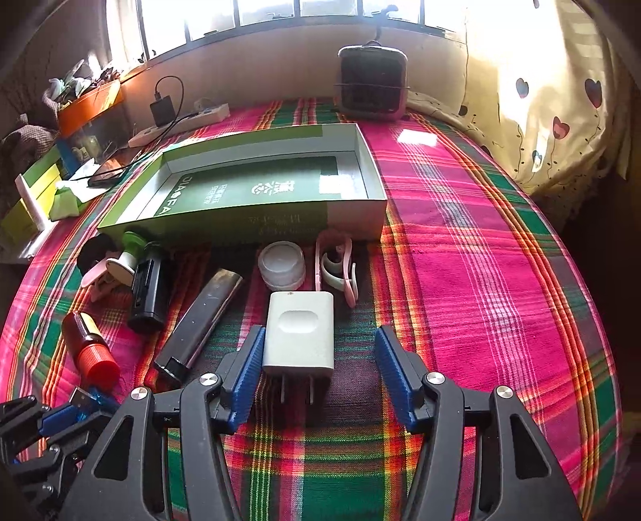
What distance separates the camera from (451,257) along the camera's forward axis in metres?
0.16

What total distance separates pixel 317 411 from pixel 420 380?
5.3 cm

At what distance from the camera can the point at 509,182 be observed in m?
0.23

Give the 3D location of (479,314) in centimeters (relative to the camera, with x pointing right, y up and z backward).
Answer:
(10.0, -2.8, -12.9)

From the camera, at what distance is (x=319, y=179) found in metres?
0.22

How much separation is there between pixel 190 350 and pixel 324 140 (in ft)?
0.79

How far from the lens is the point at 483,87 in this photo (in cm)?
33.6

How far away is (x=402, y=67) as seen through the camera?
26.8cm

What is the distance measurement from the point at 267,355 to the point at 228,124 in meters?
0.45

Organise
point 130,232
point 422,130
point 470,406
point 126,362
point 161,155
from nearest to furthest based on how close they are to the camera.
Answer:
point 470,406
point 126,362
point 130,232
point 161,155
point 422,130

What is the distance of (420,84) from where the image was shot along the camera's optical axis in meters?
0.42

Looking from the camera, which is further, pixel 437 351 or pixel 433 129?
pixel 433 129

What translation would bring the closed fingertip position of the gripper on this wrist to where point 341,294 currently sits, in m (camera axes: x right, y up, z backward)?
(0.012, 0.021, -0.016)

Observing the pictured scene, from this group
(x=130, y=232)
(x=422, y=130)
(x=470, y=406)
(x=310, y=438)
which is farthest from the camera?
(x=422, y=130)

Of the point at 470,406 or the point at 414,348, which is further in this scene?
the point at 414,348

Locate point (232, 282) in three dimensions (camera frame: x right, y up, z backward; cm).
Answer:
(-5.3, -0.8, -14.4)

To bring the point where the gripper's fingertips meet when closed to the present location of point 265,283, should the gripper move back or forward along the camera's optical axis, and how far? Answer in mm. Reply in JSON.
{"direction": "forward", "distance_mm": 24}

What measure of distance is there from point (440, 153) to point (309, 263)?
0.25 m

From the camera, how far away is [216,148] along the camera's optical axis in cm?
24.7

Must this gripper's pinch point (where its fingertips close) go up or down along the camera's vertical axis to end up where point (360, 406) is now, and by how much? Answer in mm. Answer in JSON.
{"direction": "down", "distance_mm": 29}

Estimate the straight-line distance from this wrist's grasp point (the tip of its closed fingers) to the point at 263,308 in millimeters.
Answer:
39

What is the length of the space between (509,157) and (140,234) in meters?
0.59

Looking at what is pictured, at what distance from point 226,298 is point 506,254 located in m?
0.21

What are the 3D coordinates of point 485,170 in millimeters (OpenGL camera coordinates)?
(215, 128, -247)

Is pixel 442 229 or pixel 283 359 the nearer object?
pixel 283 359

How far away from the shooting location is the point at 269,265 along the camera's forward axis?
13.9 centimetres

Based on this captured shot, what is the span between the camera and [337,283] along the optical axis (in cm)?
13.9
